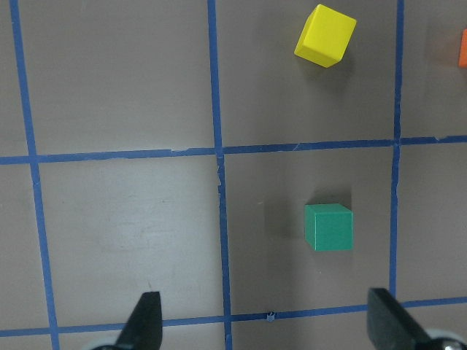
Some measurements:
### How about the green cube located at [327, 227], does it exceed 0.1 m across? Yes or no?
no

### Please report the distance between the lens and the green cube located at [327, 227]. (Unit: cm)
41.6 cm

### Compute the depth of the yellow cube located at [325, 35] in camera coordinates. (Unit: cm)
38.6 cm

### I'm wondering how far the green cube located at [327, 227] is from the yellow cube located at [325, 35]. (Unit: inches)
8.9 in

